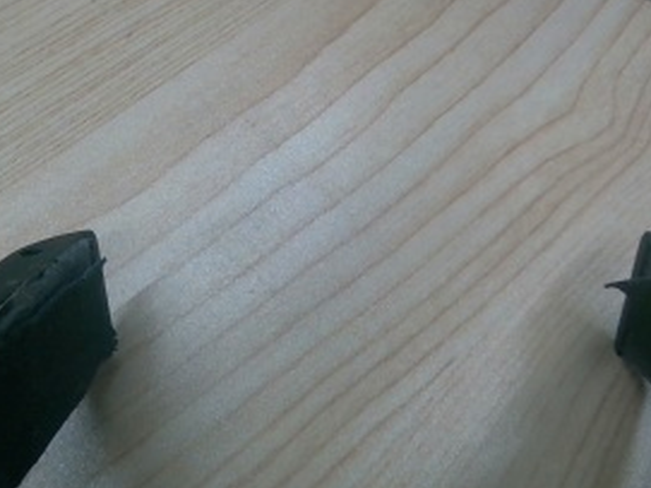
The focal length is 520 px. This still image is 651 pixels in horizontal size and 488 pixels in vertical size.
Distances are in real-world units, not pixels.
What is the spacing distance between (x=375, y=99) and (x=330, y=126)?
0.012 metres

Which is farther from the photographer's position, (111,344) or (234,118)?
(234,118)

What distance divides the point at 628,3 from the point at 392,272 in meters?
0.095

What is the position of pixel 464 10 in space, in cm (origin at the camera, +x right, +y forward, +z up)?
(3.4, 12.9, 5.7)

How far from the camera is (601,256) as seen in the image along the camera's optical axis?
0.336ft

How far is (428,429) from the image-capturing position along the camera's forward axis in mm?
89

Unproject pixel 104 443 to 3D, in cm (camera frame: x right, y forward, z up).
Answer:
(-3.8, 8.8, -3.4)

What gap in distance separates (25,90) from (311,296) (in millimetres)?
81

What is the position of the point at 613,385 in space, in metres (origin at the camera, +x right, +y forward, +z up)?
(0.051, 0.092, -0.025)

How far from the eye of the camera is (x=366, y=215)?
10.6cm

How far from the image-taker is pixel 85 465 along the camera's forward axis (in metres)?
0.086

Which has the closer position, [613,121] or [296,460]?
[296,460]

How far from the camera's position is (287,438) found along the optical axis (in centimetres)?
8.8

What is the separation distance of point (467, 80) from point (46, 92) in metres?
0.095

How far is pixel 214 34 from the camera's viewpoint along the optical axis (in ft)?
0.410

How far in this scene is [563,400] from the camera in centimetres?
9.1

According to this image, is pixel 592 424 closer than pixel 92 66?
Yes

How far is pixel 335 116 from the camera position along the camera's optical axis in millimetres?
116

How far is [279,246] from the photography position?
103 millimetres

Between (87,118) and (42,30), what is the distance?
0.099ft

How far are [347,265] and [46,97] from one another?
0.078 meters
